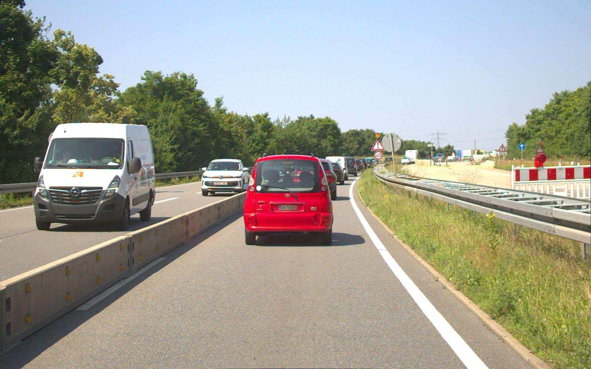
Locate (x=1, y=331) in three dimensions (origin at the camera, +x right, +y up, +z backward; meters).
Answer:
(-2.22, -1.13, -8.00)

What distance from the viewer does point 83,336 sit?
9.30 metres

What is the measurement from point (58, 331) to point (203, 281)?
4.21 m

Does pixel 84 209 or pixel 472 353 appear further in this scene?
pixel 84 209

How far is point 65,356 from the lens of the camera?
827cm

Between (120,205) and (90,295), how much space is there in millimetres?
13042

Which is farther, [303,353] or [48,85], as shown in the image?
[48,85]

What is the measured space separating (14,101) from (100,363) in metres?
40.1

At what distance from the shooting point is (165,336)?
9169mm

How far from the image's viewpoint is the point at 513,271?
476 inches

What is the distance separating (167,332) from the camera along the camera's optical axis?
942 centimetres

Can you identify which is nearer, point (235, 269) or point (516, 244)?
point (516, 244)

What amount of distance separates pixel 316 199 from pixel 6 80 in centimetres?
3193

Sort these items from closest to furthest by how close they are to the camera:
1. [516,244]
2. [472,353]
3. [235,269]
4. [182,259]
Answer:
1. [472,353]
2. [516,244]
3. [235,269]
4. [182,259]

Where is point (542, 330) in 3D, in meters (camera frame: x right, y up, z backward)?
(1.94, -1.16, -8.21)

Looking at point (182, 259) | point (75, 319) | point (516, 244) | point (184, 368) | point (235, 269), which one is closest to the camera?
point (184, 368)

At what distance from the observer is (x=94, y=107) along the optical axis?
65489 millimetres

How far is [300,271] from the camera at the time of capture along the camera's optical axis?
1477cm

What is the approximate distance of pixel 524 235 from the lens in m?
15.2

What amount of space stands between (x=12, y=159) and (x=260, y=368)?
40676 millimetres

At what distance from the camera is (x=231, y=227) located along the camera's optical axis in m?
24.5

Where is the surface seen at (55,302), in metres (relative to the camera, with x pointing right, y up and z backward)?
(-2.18, -1.11, -9.66)

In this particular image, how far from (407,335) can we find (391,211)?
59.5ft
